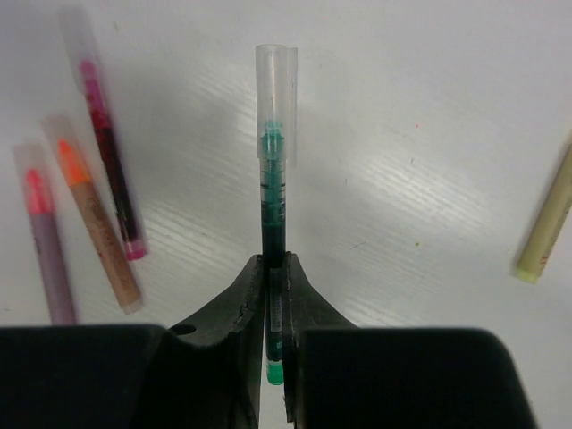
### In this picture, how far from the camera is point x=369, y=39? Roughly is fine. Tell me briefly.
Around 19 cm.

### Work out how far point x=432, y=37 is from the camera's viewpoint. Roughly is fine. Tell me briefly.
It's about 19 cm away.

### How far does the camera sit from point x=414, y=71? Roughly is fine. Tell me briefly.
Depth: 19 cm.

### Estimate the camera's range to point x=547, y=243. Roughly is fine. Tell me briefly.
20 cm from the camera.

